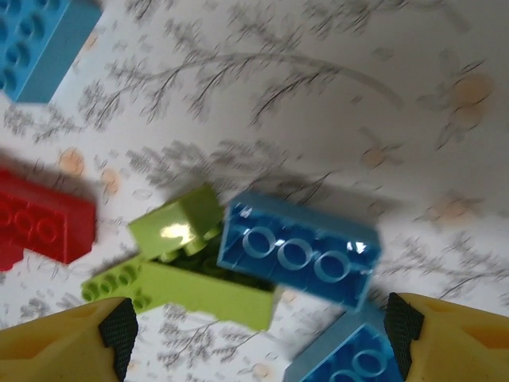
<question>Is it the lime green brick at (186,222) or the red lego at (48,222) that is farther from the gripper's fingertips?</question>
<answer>The red lego.</answer>
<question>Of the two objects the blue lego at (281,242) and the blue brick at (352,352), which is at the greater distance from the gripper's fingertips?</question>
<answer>The blue brick.</answer>
